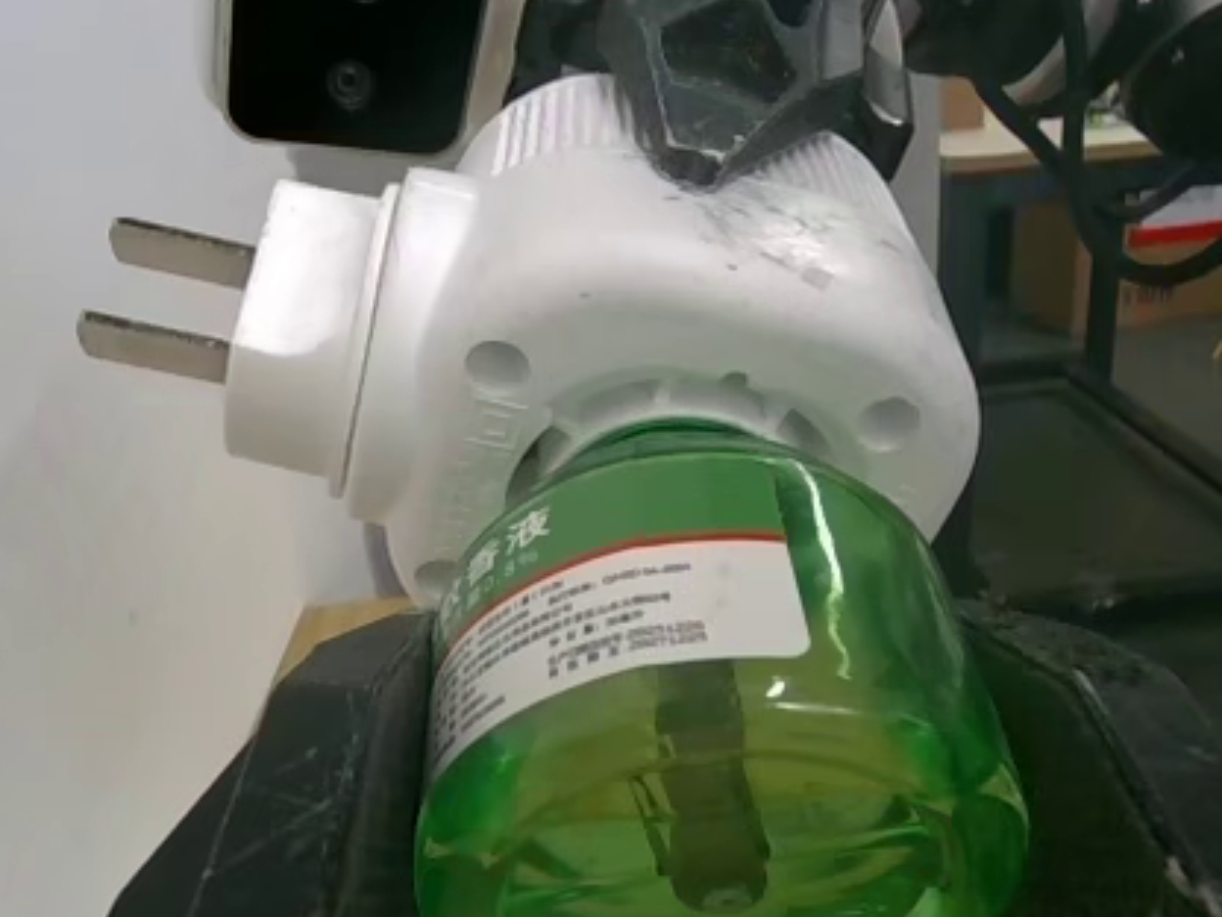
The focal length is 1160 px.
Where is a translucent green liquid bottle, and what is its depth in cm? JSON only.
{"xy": [738, 736], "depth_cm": 6.7}
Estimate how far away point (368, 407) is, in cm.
10.4
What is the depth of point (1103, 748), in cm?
6.9
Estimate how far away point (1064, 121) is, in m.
0.304
